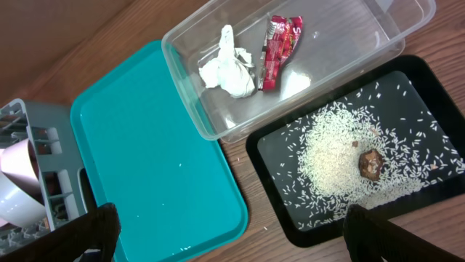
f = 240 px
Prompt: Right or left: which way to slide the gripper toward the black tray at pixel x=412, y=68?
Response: Right

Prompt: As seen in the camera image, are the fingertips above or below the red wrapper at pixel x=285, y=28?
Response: Below

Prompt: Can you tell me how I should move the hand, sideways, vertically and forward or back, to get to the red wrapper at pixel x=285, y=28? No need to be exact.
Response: 86mm to the right, 63mm up, 344mm forward

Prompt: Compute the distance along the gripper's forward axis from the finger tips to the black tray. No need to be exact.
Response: About 267mm

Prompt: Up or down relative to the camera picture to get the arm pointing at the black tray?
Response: Up

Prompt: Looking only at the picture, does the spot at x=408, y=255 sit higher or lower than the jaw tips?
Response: Lower

